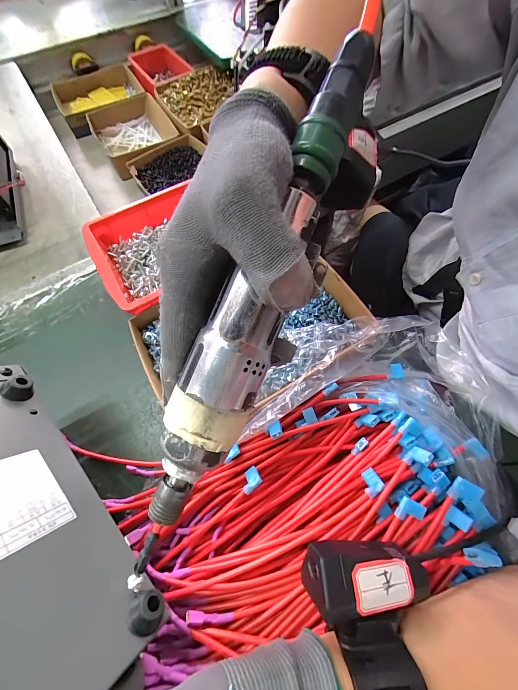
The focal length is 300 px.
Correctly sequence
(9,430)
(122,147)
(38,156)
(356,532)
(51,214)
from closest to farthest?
(9,430), (356,532), (51,214), (38,156), (122,147)

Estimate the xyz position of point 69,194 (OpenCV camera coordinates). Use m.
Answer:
(-0.274, -0.218, 0.432)

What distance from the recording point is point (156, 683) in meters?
0.173

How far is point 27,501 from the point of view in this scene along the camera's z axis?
0.551 feet

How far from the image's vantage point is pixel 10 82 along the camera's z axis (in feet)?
1.838

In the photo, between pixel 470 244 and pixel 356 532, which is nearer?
pixel 356 532

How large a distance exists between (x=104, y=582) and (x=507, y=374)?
314 millimetres

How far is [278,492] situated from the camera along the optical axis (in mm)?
243

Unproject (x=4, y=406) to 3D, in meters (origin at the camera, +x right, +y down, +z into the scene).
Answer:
(-0.173, 0.042, 0.202)

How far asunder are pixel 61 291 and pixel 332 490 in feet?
1.194

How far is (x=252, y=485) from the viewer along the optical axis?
22.5 cm

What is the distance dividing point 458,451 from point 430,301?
0.843 ft

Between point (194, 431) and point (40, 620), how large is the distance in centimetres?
11.1

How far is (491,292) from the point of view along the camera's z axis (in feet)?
0.816

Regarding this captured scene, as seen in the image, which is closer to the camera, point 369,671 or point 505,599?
point 369,671

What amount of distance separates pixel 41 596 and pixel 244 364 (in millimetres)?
148

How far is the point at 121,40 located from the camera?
589 millimetres

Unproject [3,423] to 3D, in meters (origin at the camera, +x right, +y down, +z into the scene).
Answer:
(-0.164, 0.051, 0.192)

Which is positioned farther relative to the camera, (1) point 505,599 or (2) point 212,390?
(1) point 505,599

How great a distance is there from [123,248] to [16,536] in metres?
0.289

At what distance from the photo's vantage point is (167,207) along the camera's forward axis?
0.352 meters

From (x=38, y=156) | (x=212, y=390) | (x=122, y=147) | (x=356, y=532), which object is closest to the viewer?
(x=212, y=390)

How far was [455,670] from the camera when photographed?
154 mm
